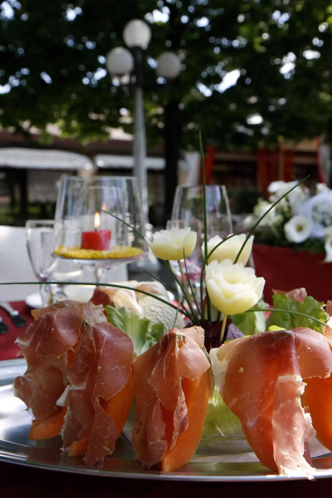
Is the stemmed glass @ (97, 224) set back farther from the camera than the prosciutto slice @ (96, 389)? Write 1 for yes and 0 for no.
1
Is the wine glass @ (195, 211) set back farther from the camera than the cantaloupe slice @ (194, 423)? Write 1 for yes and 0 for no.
1
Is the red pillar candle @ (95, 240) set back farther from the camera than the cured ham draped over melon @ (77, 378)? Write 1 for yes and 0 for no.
1
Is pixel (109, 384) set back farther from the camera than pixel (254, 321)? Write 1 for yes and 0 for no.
0
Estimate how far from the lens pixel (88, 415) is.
599mm.
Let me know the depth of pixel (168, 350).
581mm.
